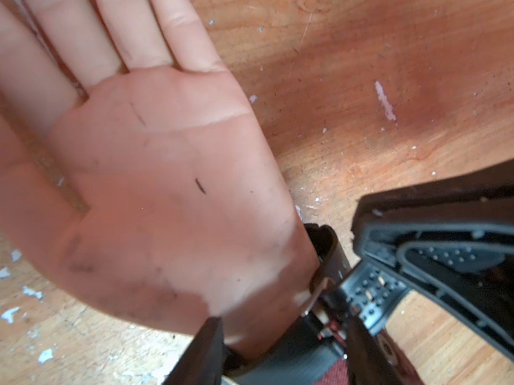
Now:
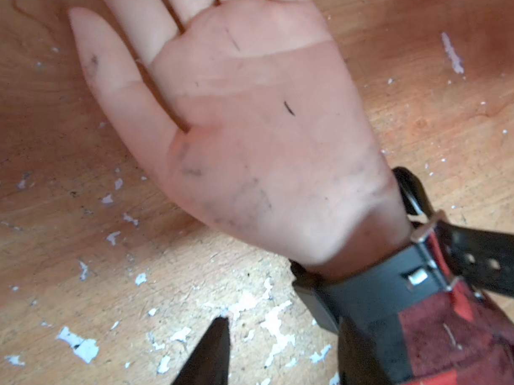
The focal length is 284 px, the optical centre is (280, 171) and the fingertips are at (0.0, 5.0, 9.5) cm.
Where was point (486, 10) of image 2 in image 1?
[416, 60]
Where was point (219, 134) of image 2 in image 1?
[120, 218]
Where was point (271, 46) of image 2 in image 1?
[181, 120]
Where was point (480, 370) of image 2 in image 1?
out of view
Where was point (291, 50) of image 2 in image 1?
[203, 125]
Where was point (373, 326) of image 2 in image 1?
out of view
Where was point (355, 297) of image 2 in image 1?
[265, 380]
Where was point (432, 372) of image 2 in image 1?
out of view
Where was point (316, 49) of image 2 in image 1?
[231, 124]
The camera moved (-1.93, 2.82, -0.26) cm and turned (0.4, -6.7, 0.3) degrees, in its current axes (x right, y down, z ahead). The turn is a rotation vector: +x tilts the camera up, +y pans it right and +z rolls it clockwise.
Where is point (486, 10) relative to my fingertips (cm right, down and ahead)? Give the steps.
Match in image 1: (416, 60)
Lens distortion: small
Corrected for the turn = (416, 60) rotated by (-0.4, 6.7, -0.3) degrees = (458, 54)
Shift in y = 54 − 10 = 44 px
Pixels from centre = 54 − 171 = -117 px
Depth = (focal length × move down − pixels from centre × move ahead) ÷ shift = (284 × 2.82 − (-117) × (-0.26)) ÷ 44 = (800.88 − 30.42) ÷ 44 = 770.46 ÷ 44 = 17.5 cm
Right of the camera ≈ 12.7 cm
Down from the camera ≈ -9.3 cm
Offset = (right, down, depth) − fingertips = (12.7, -9.3, 17.5) − (0.0, 5.0, 9.5) = (12.7, -14.3, 8.0) cm
Between the fingers? no
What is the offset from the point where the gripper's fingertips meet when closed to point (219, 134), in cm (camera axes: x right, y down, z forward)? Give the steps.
Match in image 1: (120, 218)
Lens distortion: small
Corrected for the turn = (120, 218) rotated by (-0.4, 6.7, -0.3) degrees = (161, 218)
Shift in y = 218 − 134 = 84 px
Pixels from centre = 218 − 171 = 47 px
Depth = (focal length × move down − pixels from centre × move ahead) ÷ shift = (284 × 2.82 − 47 × (-0.26)) ÷ 84 = (800.88 − (-12.22)) ÷ 84 = 813.1 ÷ 84 = 9.7 cm
Right of the camera = (x − centre x) × depth ÷ focal length = (219 − 280) × 9.7 ÷ 284 = -2.1 cm
Down from the camera = (y − centre y) × depth ÷ focal length = (134 − 171) × 9.7 ÷ 284 = -1.3 cm
Offset = (right, down, depth) − fingertips = (-2.1, -1.3, 9.7) − (0.0, 5.0, 9.5) = (-2.1, -6.3, 0.2) cm
Between the fingers? no
